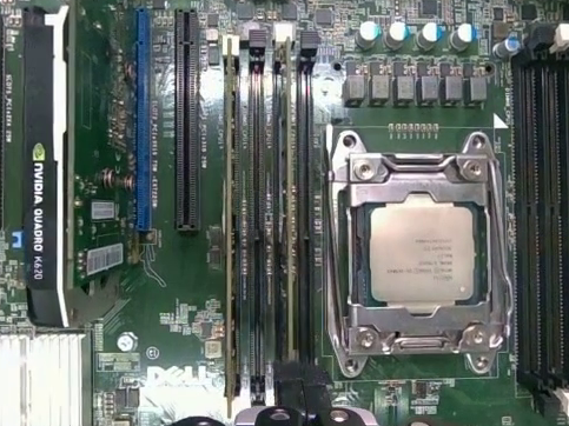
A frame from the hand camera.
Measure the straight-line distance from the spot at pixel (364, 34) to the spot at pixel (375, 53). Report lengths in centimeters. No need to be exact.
1 centimetre
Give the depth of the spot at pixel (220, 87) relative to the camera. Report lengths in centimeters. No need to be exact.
19 centimetres
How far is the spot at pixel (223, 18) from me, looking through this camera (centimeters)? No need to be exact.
20 centimetres
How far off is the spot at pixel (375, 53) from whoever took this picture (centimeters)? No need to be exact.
20 centimetres
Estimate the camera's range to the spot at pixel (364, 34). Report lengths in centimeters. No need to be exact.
19 centimetres
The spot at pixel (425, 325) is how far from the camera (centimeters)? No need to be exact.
19 centimetres
